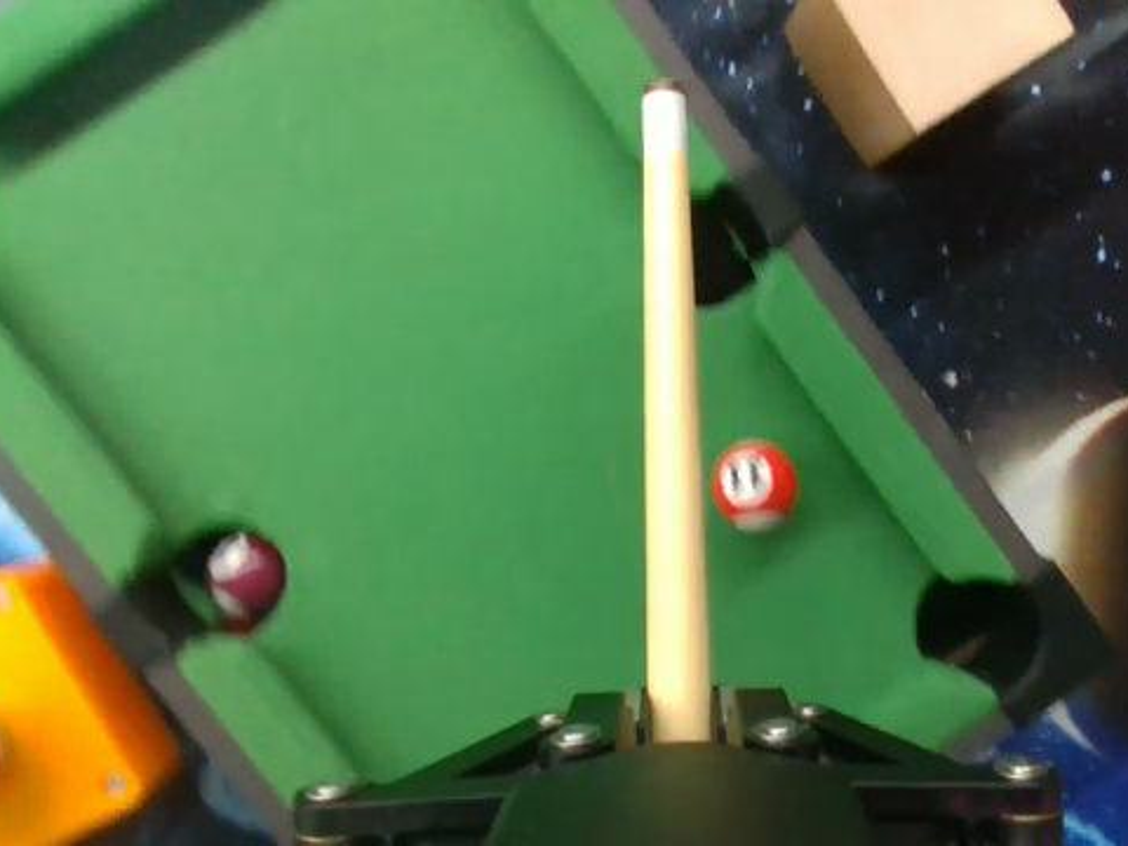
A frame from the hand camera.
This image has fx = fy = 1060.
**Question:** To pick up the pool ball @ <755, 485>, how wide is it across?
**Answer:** 2.7 cm

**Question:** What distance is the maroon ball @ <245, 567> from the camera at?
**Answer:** 30.9 cm

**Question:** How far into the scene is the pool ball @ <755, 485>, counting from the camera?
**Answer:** 31.9 cm

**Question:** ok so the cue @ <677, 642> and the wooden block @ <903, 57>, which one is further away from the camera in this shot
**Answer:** The wooden block

